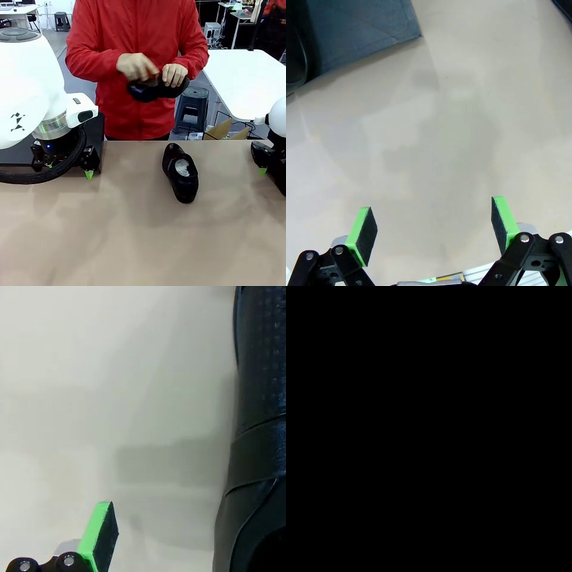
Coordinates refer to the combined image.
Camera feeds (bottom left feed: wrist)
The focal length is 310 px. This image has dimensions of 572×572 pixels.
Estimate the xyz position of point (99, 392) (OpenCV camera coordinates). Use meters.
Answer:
(-0.027, -0.023, 0.189)

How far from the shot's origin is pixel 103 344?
0.178 metres

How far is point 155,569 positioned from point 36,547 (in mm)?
105

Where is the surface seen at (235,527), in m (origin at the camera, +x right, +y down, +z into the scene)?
(0.036, 0.040, 0.115)

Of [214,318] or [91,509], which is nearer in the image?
[214,318]

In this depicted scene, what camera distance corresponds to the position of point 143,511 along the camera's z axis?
0.714ft

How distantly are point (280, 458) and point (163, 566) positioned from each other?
0.173 m

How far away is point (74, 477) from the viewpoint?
0.214 metres

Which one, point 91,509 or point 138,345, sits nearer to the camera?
point 138,345

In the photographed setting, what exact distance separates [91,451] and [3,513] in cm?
10.8

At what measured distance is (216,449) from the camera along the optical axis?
0.193 m

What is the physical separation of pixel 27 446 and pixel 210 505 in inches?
5.37

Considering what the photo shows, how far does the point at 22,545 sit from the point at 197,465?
17.4 cm

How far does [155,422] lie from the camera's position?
19.1 centimetres

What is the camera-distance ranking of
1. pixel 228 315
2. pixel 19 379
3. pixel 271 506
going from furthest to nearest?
pixel 19 379 → pixel 228 315 → pixel 271 506

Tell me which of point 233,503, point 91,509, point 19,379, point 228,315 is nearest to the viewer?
point 233,503

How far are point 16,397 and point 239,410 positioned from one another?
14.5 centimetres

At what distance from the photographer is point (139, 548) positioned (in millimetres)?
232

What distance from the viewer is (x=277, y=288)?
116mm

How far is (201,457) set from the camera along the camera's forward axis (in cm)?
19.6

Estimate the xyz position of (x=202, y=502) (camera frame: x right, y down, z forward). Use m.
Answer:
(0.041, 0.052, 0.209)

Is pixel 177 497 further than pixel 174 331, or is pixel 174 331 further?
pixel 177 497

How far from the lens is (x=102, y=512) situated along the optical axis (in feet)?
0.415
